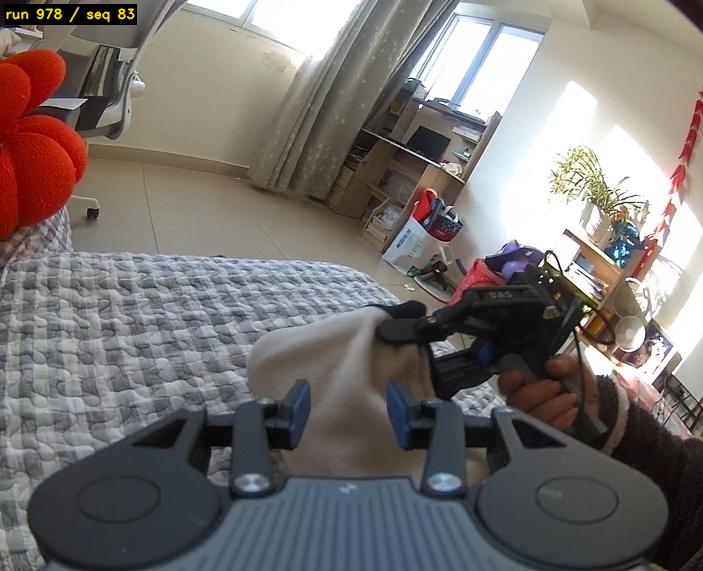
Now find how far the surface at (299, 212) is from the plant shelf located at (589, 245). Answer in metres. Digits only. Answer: 1.81
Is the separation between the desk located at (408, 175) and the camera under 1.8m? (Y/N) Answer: N
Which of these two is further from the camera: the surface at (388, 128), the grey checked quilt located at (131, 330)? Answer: surface at (388, 128)
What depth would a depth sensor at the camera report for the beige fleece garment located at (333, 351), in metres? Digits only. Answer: 0.20
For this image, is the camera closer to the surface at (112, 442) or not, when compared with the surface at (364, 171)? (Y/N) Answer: Y
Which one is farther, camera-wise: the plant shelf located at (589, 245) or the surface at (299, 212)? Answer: surface at (299, 212)
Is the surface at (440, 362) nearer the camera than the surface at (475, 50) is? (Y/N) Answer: Y
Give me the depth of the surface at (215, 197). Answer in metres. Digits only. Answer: 1.76
